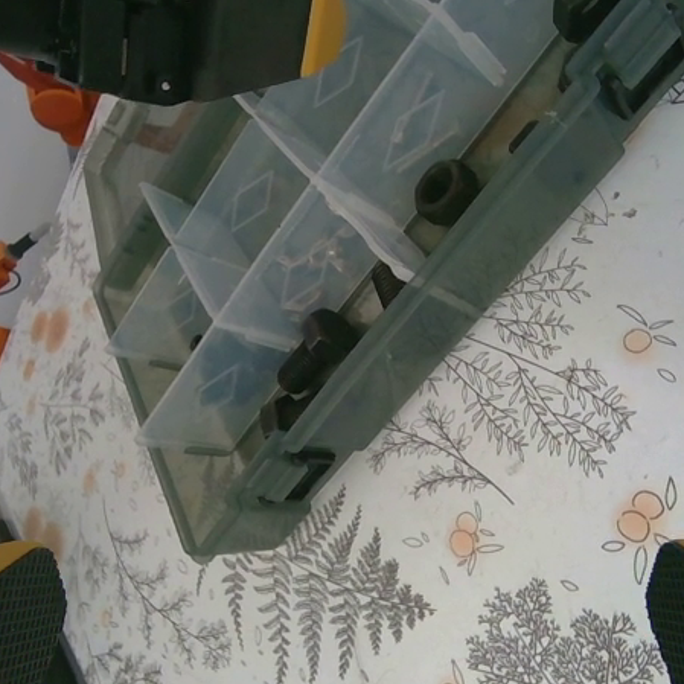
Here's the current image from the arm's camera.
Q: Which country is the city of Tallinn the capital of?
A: Tallinn is the capital of Estonia.
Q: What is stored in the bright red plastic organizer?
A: The organizer is dull green, not red; it holds dark bolts.
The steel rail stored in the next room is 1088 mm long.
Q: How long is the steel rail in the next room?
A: 1088 mm
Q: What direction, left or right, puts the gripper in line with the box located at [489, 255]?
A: Right
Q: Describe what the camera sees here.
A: A translucent green plastic organizer with clear dividers sits at an angle on a white surface printed with plants and orange fruit. Dark bolts and other hardware lie in some of its compartments. Black and yellow gripper parts show at the edges, and some orange equipment is visible in the background on the left.
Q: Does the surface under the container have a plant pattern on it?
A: Yes, it is printed with leafy plants and ferns.
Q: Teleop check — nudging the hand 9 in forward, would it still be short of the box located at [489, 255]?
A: No
